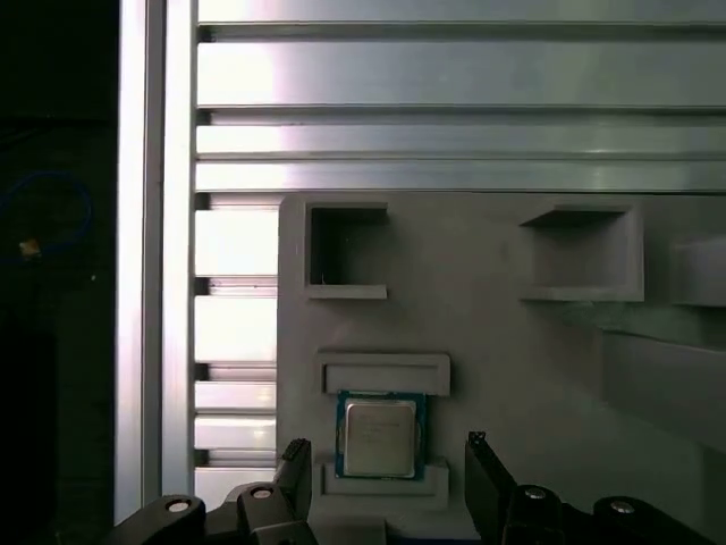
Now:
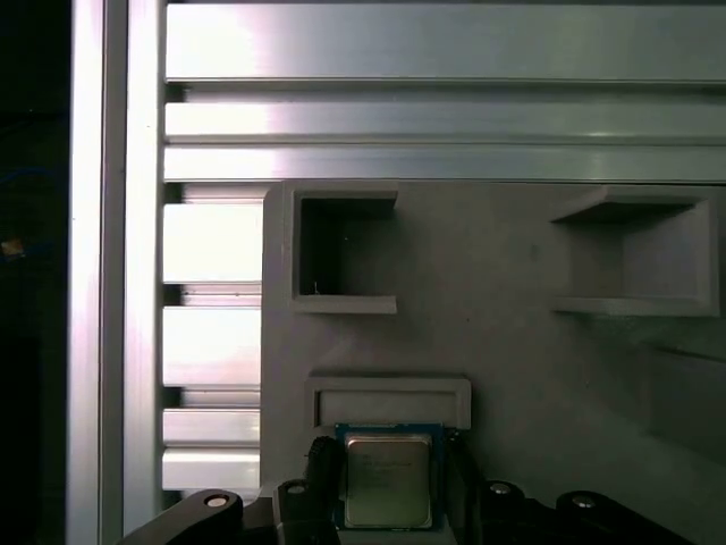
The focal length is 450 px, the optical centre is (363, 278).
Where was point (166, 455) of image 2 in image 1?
[197, 420]
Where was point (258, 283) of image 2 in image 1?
[274, 276]
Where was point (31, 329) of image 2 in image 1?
[47, 326]
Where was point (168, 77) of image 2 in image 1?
[199, 105]
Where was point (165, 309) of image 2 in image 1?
[196, 298]
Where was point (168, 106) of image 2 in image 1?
[199, 128]
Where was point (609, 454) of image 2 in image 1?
[568, 419]
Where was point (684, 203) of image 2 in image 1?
[617, 211]
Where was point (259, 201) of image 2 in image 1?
[275, 208]
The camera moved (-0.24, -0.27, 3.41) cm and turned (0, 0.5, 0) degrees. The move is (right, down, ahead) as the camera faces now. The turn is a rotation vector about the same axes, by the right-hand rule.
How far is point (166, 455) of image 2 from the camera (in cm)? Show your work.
Same point in image 1: (197, 420)
Lens distortion: small
Corrected for the turn = (197, 420) rotated by (0, -0.5, 0) degrees = (193, 420)
Shift in y = 420 - 455 = -35 px
Pixels from centre = 420 - 278 = 142 px
Depth = (focal length · move down - pixels from centre · move ahead) / shift = (450 · (-0.27) - 142 · 3.41) / (-35) = (-121.5 - 484.22) / (-35) = -605.72 / (-35) = 17.3 cm
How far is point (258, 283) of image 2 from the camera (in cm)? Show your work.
Same point in image 1: (274, 276)
Lens distortion: small
Corrected for the turn = (274, 276) rotated by (0, -0.5, 0) degrees = (270, 276)
Shift in x = 270 - 258 = 12 px
Pixels from centre = 270 - 363 = -93 px
Depth = (focal length · move right - pixels from centre · move ahead) / shift = (450 · (-0.24) - (-93) · 3.41) / 12 = (-108 - (-317.13)) / 12 = 209.13 / 12 = 17.4 cm
